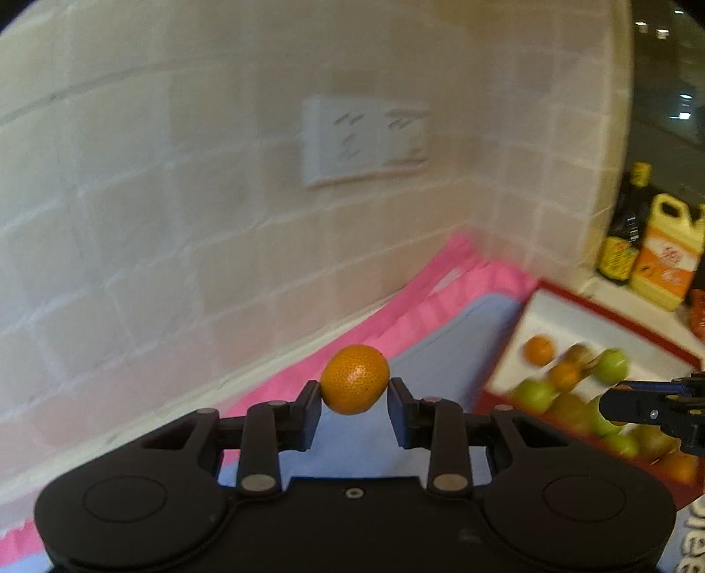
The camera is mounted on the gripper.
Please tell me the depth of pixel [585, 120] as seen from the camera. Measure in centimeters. I'd estimate 30.1cm.
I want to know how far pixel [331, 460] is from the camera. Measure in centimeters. That's 28.8cm.
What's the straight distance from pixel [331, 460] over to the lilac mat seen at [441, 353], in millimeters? 199mm or so.
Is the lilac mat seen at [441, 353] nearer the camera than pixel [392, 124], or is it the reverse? Pixel [392, 124], by the look of it.
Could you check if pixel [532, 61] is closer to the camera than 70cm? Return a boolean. True
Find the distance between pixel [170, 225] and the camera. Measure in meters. About 0.228m.
